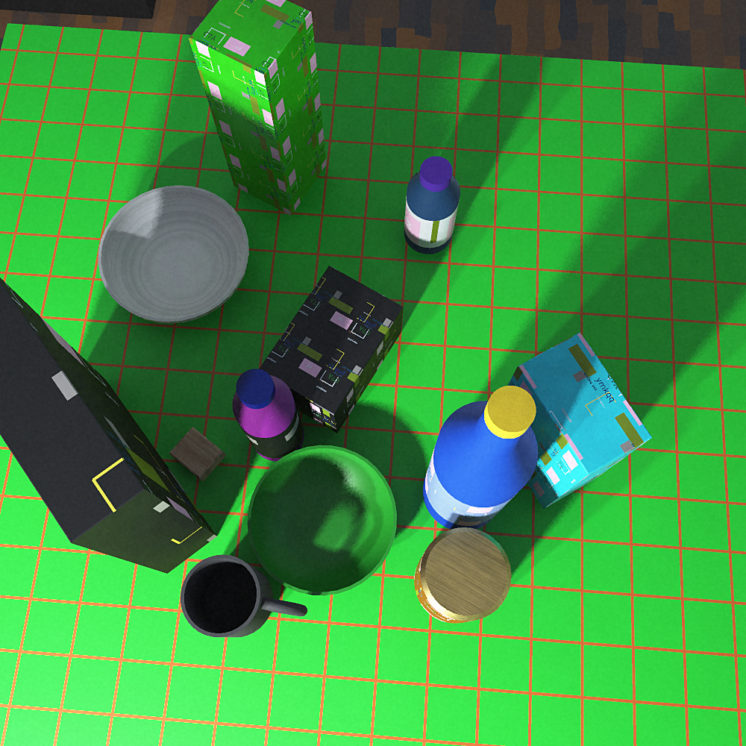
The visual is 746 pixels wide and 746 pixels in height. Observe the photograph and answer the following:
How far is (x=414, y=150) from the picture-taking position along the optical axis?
35.93 inches

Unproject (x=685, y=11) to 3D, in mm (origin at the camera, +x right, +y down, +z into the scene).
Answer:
(707, -818, 1871)

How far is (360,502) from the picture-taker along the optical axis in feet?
2.585

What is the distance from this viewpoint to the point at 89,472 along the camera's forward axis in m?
0.539

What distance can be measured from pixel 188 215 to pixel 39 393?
0.366 meters

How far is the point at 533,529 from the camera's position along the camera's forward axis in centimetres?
78.6

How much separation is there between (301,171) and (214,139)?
0.134 meters

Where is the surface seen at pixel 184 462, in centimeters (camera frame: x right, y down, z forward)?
(-17.9, 8.5, 78.6)

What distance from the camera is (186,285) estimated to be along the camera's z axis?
0.859 meters

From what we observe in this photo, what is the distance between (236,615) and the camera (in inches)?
29.83

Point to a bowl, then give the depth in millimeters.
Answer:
(321, 520), 784 millimeters

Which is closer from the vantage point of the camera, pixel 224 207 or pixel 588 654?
pixel 588 654

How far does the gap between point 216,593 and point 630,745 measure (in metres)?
0.393

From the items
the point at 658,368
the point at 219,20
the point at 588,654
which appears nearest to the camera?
the point at 219,20

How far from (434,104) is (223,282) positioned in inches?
12.43

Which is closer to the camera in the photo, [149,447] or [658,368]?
[149,447]

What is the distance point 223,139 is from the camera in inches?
31.95

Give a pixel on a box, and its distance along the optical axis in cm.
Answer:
(264, 96), 69.5 cm

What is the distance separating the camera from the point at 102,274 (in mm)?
822
